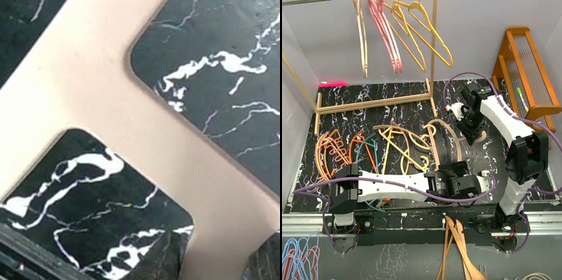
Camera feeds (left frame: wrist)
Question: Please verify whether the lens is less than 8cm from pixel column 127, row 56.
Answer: no

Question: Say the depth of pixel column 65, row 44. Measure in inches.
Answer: 4.5

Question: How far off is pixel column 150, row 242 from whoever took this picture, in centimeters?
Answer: 34.7

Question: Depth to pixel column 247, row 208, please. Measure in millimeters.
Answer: 119

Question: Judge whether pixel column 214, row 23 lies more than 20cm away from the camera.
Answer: yes

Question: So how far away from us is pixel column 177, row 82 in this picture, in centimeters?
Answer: 26.2

